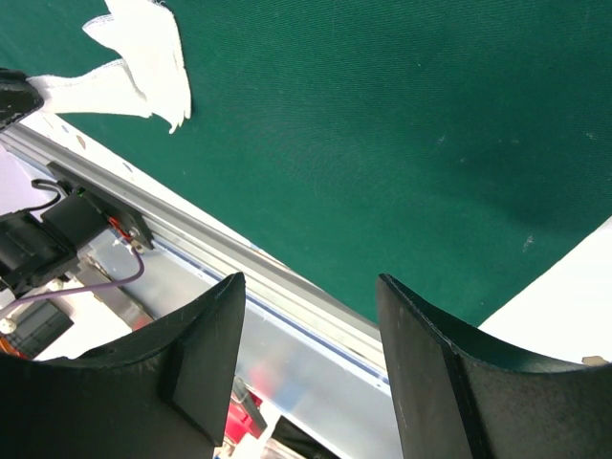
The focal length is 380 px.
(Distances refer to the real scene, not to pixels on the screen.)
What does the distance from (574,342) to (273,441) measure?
3.741ft

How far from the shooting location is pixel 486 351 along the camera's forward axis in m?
0.073

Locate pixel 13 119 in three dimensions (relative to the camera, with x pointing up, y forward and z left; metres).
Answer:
(0.052, 0.166, 0.134)

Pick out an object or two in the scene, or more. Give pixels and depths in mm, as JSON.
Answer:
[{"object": "drape", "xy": [382, 115], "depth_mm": 156}]

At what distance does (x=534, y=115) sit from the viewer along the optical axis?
122 mm

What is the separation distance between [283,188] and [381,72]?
10.7cm

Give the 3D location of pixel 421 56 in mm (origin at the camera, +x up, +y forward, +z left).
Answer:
(62, 131, -38)

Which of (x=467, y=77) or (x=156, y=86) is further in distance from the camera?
(x=156, y=86)

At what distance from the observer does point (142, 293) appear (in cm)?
80.1

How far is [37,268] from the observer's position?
1.387 ft

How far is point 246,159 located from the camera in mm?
237

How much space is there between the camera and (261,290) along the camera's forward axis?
1.267ft

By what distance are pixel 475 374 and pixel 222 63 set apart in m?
0.187

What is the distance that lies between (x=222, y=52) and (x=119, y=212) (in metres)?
0.342

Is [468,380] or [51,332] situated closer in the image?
[468,380]

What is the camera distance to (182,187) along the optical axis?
0.323 m

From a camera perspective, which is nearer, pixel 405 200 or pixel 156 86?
pixel 405 200

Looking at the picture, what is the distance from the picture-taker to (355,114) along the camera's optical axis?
0.538 feet
